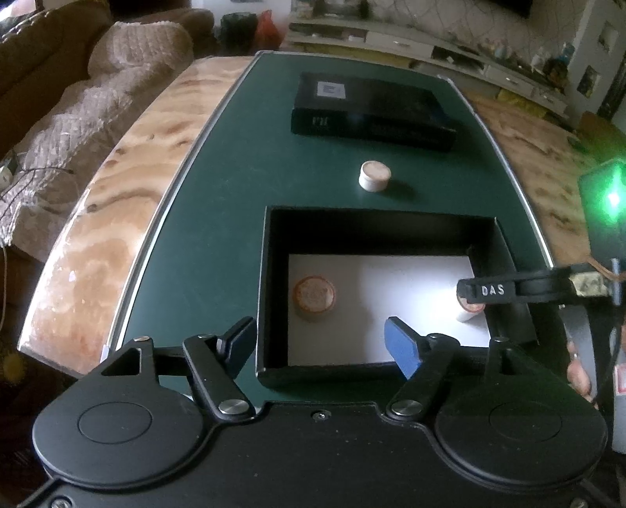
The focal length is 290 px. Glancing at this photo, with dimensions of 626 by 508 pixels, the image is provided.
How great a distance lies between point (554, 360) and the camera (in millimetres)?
251

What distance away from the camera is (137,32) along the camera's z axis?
31.70 inches

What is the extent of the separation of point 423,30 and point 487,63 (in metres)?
0.517

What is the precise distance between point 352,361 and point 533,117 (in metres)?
0.975

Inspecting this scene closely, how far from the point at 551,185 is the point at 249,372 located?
2.176ft

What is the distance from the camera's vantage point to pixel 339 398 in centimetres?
22.8

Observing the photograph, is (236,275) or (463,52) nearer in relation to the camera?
(236,275)

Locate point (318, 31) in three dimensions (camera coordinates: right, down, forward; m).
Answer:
(-0.007, -1.426, 1.498)

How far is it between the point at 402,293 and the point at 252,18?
201.8cm

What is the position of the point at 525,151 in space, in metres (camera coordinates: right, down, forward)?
(0.487, -0.236, 0.537)

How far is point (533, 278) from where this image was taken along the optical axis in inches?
5.17

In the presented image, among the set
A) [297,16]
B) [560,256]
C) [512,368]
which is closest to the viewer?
[512,368]

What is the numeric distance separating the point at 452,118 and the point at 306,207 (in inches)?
17.91

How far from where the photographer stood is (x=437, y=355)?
0.259 ft

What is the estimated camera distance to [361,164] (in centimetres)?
40.0

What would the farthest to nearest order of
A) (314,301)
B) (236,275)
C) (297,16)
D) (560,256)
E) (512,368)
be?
(297,16) > (560,256) > (236,275) > (314,301) > (512,368)

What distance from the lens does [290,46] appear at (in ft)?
5.110

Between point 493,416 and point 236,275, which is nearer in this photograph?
point 493,416

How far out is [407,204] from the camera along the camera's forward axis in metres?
0.365

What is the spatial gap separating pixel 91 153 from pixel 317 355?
2.635 feet

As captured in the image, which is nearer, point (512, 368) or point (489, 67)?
point (512, 368)

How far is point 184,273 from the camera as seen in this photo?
281 mm

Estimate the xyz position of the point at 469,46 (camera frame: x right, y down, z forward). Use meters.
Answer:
(1.091, -1.490, 1.526)
